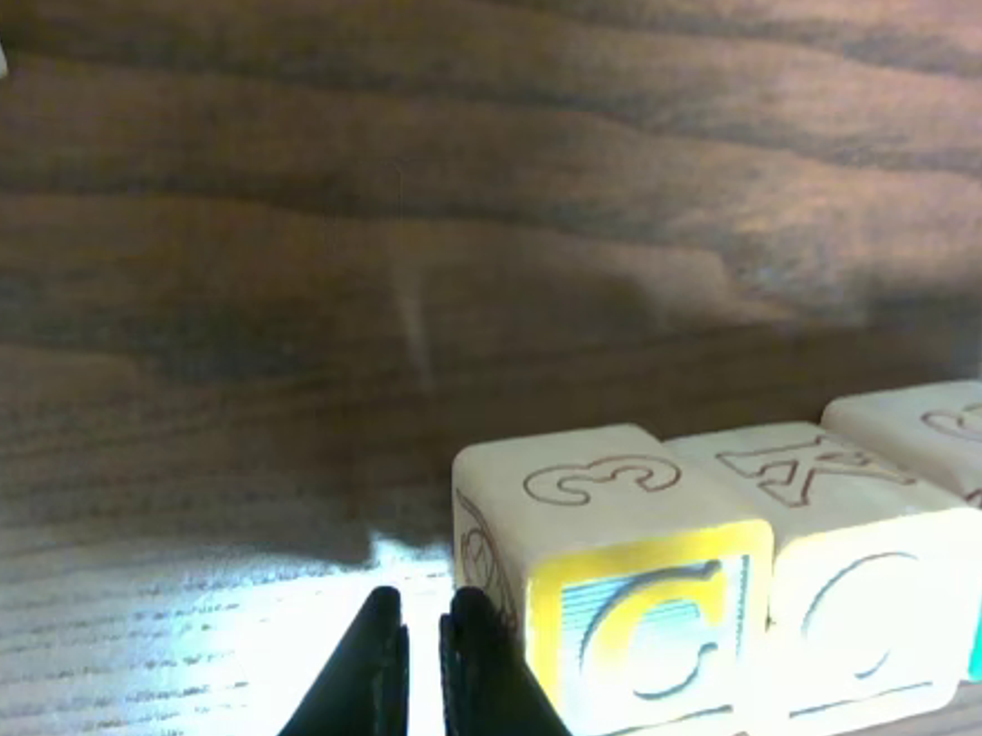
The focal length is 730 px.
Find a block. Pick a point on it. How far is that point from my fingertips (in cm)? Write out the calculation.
Where the fingertips would meet: at (411, 629), depth ≈ 9.5 cm
Block: at (884, 540), depth ≈ 8.4 cm
Ahead = object depth - fingertip depth = 8.4 - 9.5 = -1.1 cm
Right of the fingertips ≈ 5.5 cm
Down from the fingertips ≈ -1.4 cm
Distance = √(ahead² + right² + down²) = √((-1.1)² + 5.5² + (-1.4)²) = 5.8 cm
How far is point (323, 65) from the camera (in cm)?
8.5
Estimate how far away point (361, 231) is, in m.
0.092
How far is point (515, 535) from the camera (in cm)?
8.0
